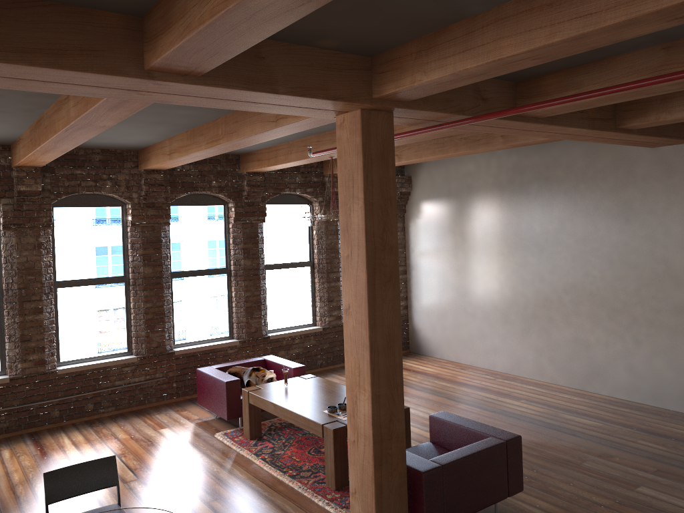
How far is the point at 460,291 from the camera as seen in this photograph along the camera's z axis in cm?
954

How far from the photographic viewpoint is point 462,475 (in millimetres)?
4273

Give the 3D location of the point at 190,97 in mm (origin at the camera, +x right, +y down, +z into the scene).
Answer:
(-875, -760, 3406)

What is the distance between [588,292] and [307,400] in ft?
13.4

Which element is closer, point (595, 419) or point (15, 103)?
point (15, 103)

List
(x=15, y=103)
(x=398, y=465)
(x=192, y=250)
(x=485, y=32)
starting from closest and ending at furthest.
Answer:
1. (x=485, y=32)
2. (x=398, y=465)
3. (x=15, y=103)
4. (x=192, y=250)

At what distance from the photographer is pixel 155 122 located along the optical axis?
19.1 ft

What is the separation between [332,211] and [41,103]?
3092mm

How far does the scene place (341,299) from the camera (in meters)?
9.73

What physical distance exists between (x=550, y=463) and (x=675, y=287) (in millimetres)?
2750

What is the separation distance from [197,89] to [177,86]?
0.12 meters

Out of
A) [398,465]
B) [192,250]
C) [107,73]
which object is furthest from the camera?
[192,250]

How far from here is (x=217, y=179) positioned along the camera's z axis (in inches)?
331

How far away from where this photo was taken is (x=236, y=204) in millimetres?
8575

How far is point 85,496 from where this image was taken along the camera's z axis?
206 inches

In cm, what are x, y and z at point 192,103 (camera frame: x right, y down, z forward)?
(-90, -76, 357)

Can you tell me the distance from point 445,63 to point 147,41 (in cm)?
158

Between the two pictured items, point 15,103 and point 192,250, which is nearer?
point 15,103

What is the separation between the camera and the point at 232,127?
5.49m

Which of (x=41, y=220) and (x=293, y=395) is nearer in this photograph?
(x=293, y=395)

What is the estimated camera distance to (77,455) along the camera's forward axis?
6.21 meters

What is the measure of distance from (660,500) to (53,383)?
257 inches

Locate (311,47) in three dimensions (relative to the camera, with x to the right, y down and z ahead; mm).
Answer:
(-183, -1090, 3557)
